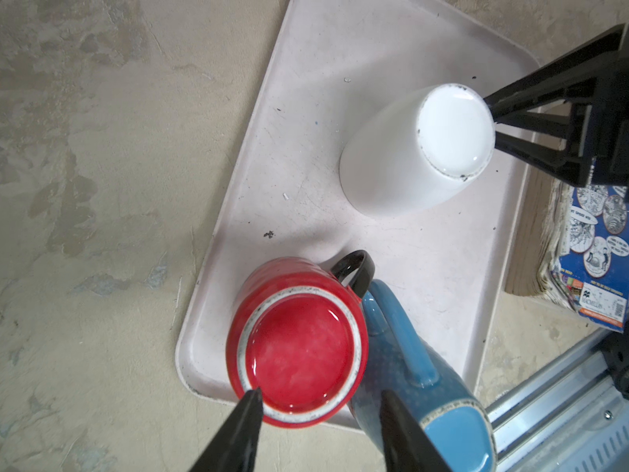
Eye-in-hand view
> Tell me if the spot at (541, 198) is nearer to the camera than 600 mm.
yes
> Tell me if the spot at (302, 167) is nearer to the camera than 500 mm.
yes
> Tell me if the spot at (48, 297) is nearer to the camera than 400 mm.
yes
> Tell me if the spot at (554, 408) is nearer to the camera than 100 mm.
no
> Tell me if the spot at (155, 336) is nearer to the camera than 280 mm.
yes
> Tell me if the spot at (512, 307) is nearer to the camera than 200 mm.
no
